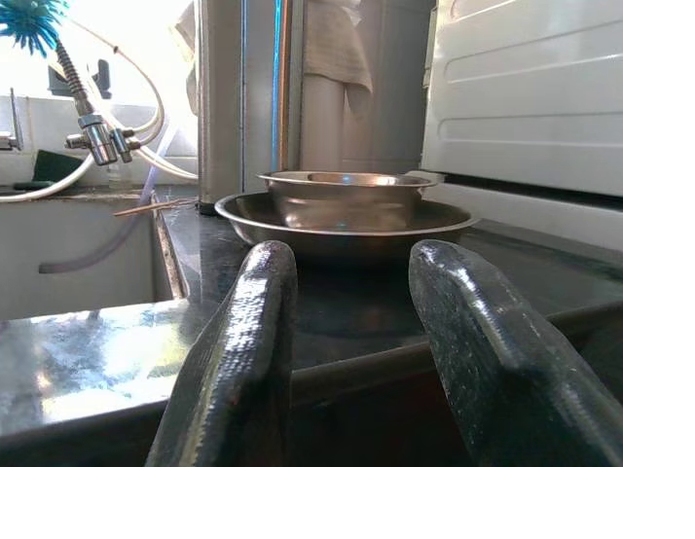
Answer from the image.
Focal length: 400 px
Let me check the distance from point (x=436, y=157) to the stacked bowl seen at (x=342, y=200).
38.1 centimetres

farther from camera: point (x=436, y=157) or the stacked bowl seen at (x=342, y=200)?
point (x=436, y=157)

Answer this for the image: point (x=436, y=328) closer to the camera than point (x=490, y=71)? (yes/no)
yes

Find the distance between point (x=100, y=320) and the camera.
18.2 centimetres

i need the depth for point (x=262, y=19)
37.7 centimetres

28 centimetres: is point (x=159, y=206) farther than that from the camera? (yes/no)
yes

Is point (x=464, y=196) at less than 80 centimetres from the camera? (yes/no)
yes

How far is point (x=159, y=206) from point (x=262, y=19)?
23.0 centimetres

